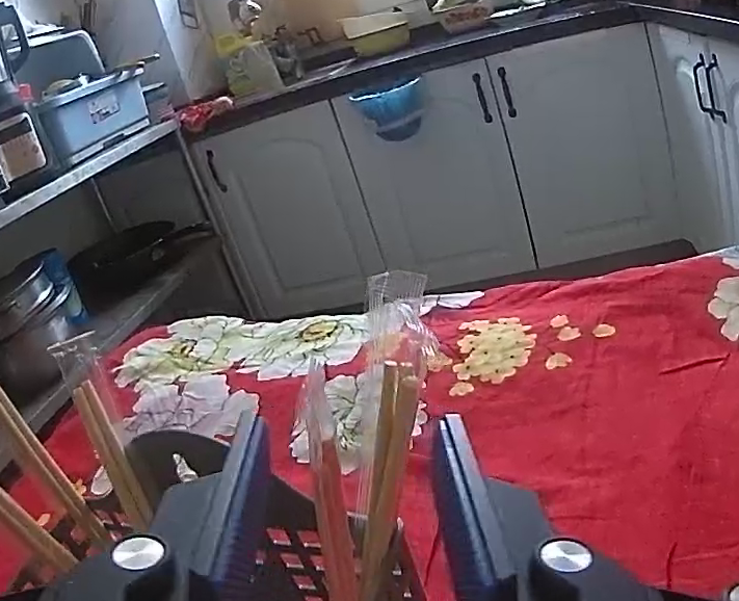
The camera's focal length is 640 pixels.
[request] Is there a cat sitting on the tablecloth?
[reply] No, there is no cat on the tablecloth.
[request] How far does the camera sit from the surface at (310,569) (cm)? Roughly is fine. Use a full sentence.
[reply] Relative to the camera, the surface at (310,569) sits at a depth of 24 cm.
[request] What distance is the point near (718,478) from the camera at (cm)? Roughly is fine. Use a full sentence.
[reply] The camera is separated from the point near (718,478) by 31 cm.
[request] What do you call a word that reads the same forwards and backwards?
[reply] A word that reads the same in both directions is called a palindrome.
[request] What margin of depth does the surface at (526,87) have over the surface at (35,309) (cm)? Roughly is fine. Use a full sentence.
[reply] The surface at (526,87) is more remote from the camera than the surface at (35,309) by 37 cm.
[request] Distance from camera to the surface at (141,29): does it exceed 300 cm? Reply YES or NO.
[reply] NO.
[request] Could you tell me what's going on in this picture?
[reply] A dark two-fingered gripper is held near a basket of chopsticks, some in clear wrappers, on a red flowered cloth in a kitchen with white cabinets.
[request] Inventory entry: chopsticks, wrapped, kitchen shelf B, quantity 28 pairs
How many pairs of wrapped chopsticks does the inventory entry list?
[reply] 28 pairs
